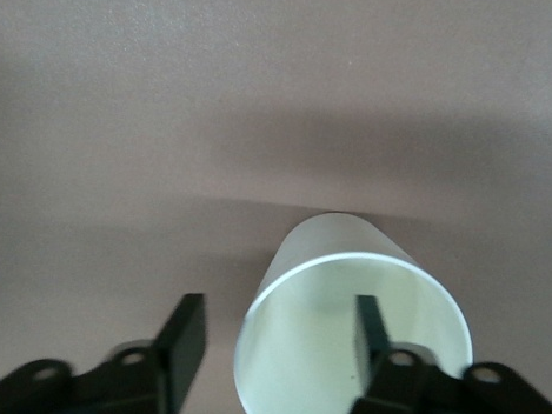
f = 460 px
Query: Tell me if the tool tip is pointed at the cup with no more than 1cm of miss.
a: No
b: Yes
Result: a: No
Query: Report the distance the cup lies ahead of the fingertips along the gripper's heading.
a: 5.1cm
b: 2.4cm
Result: b: 2.4cm
